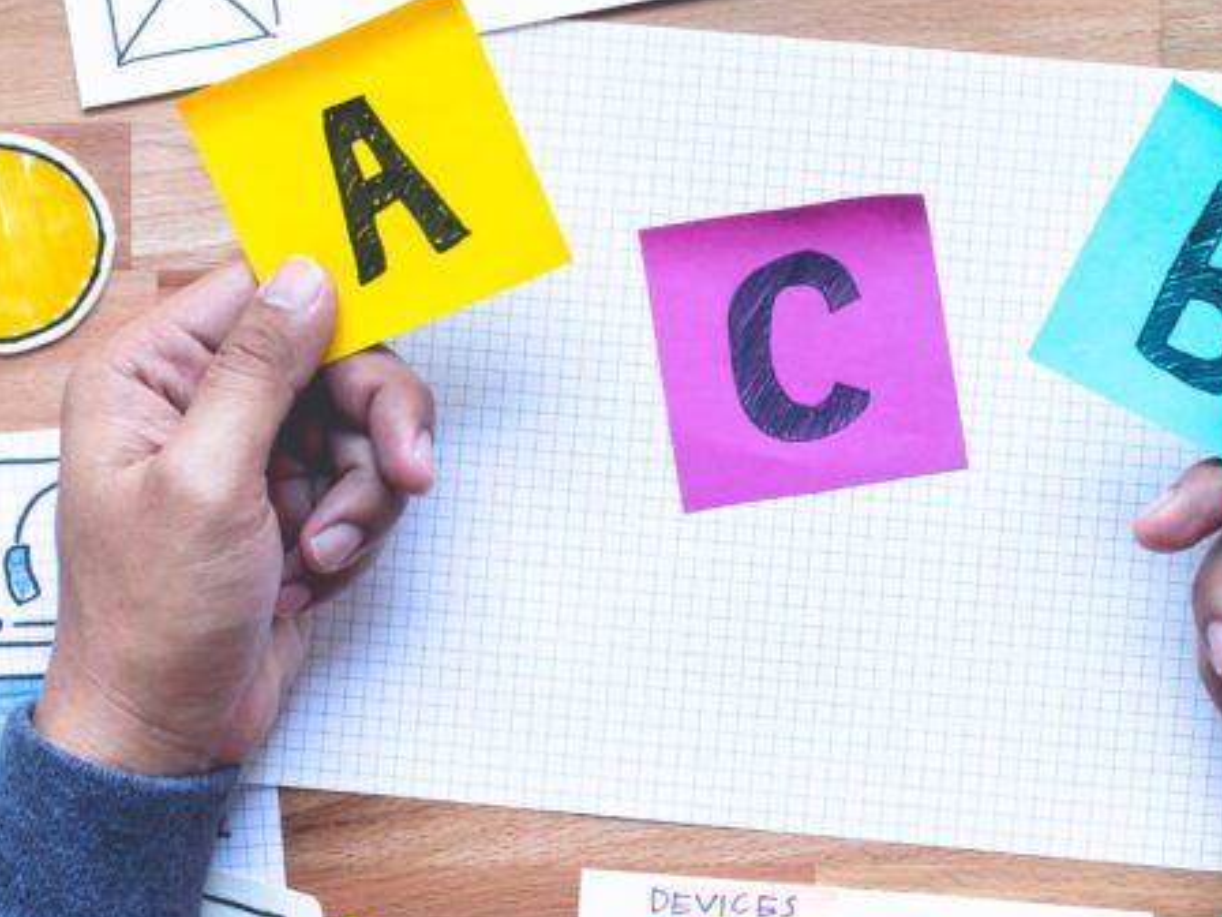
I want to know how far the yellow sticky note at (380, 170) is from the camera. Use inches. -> 27.5
